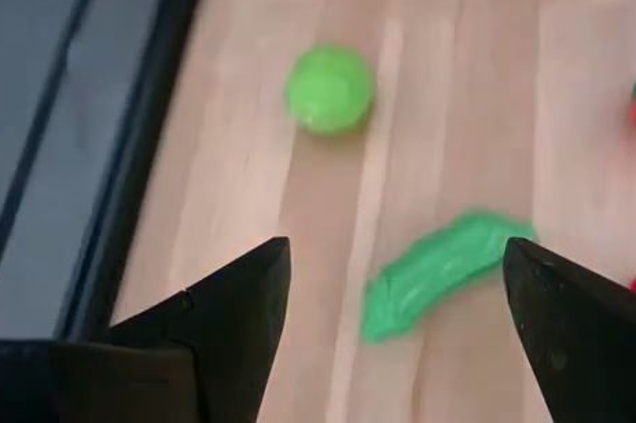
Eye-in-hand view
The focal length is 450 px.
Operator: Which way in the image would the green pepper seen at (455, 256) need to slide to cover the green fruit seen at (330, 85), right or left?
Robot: left
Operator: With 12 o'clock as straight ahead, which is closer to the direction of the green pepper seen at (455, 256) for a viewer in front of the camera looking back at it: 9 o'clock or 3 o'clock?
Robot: 9 o'clock
